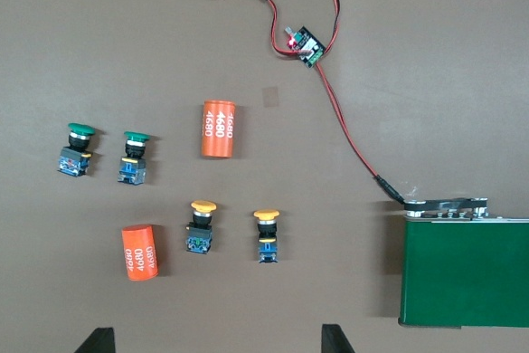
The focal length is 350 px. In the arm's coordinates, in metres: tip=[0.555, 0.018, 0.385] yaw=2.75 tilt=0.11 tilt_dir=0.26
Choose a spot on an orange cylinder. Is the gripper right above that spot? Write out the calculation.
Orange cylinder: pixel (218, 113)
Spot straight below the gripper: (257, 201)
Gap right in the image ≈ -0.052 m
Gap up in the image ≈ 0.134 m
Image right, in the arm's axes = (cos(yaw), sin(yaw)) = (cos(2.75), sin(2.75)) = (-0.924, 0.382)
Image up, in the arm's axes = (-sin(yaw), cos(yaw)) = (-0.382, -0.924)
Move = gap right · image right + gap up · image up = -0.052 · (-0.924, 0.382) + 0.134 · (-0.382, -0.924) = (-0.003, -0.144) m
New position = tip + move = (0.555, 0.018) + (-0.003, -0.144) = (0.552, -0.126) m
Distance to move = √((-0.003)² + (-0.144)²) = 0.144 m
Lined up (within 0.02 m)? 0.144 ≥ 0.02, so no
